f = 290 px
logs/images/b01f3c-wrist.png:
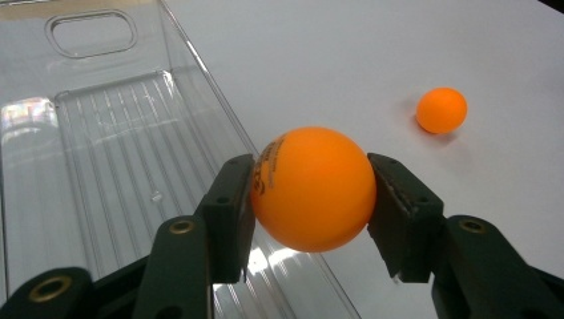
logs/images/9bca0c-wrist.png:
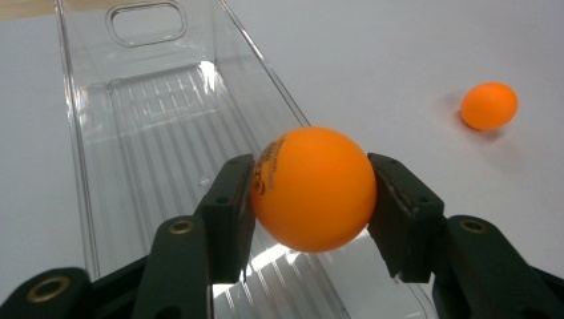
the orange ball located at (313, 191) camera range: 7.4 centimetres
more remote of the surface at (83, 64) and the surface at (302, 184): the surface at (83, 64)
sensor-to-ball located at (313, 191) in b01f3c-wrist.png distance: 7.0 centimetres
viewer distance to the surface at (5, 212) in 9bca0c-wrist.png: 17.6 centimetres
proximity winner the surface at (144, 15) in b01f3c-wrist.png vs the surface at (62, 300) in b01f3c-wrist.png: the surface at (62, 300) in b01f3c-wrist.png
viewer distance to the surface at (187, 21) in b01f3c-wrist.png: 30.8 centimetres
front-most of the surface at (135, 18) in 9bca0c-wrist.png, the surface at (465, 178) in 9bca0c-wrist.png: the surface at (465, 178) in 9bca0c-wrist.png
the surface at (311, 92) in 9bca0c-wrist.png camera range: 26.0 centimetres
